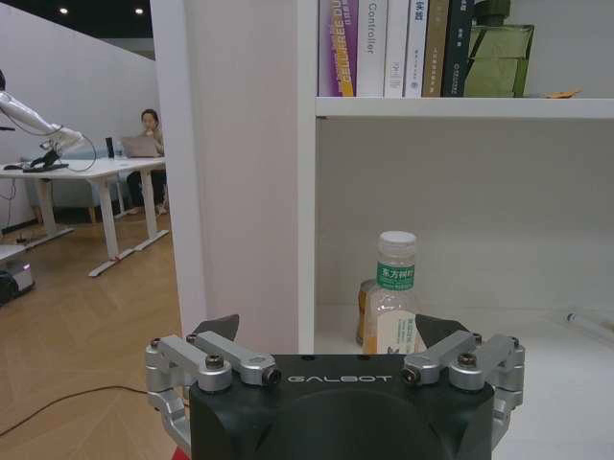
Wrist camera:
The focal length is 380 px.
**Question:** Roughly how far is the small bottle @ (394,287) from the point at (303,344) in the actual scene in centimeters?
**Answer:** 12.7

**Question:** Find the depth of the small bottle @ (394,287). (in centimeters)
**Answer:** 41.0

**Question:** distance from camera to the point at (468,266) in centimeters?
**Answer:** 66.9

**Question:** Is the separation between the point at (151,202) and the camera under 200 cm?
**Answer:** No.

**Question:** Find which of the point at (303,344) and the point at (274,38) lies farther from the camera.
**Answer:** point at (274,38)

